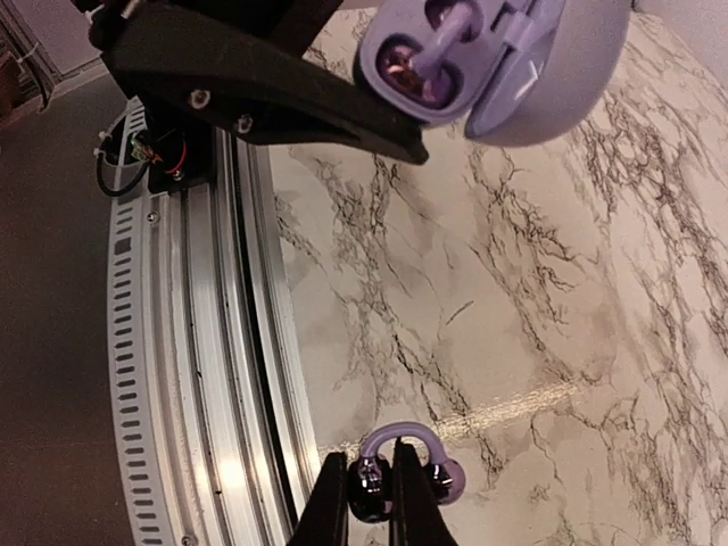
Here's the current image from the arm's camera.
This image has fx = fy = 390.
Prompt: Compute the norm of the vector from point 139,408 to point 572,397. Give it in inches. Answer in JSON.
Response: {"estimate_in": 13.1}

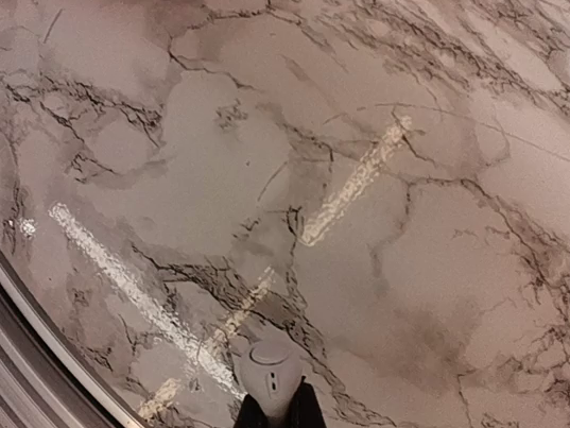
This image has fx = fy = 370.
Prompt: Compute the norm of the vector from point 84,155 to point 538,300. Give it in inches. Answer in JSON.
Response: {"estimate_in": 10.2}

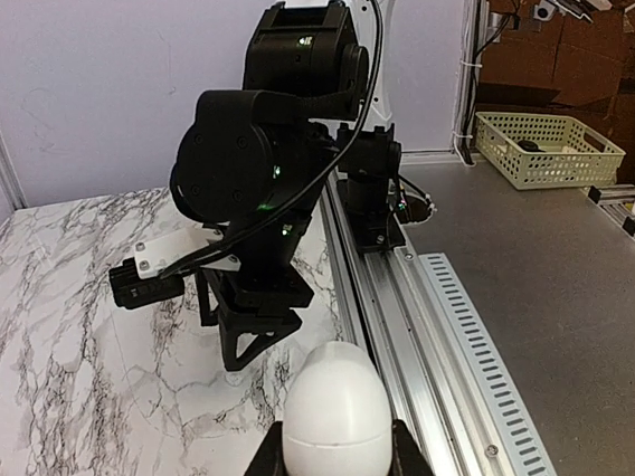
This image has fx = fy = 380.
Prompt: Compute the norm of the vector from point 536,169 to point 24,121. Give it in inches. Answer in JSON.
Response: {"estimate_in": 40.9}

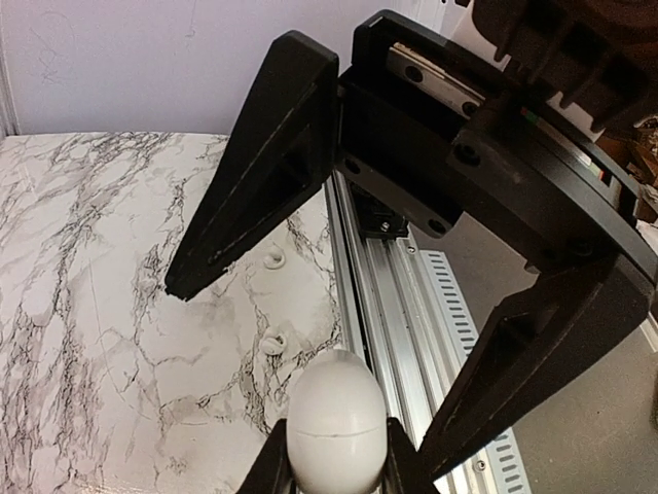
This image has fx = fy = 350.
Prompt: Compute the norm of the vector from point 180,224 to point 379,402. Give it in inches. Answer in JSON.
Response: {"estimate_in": 15.4}

